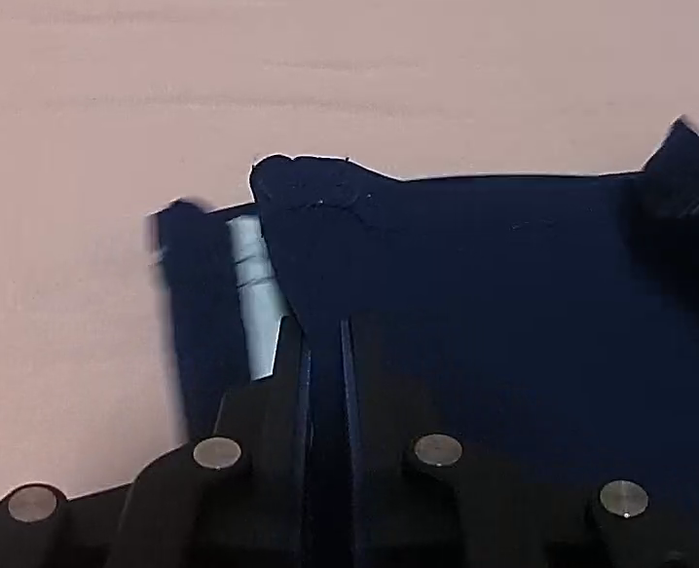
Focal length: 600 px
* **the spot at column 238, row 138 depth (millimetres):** 169
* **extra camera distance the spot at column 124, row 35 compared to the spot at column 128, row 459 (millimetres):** 41
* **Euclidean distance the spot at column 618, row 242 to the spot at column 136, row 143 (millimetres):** 156
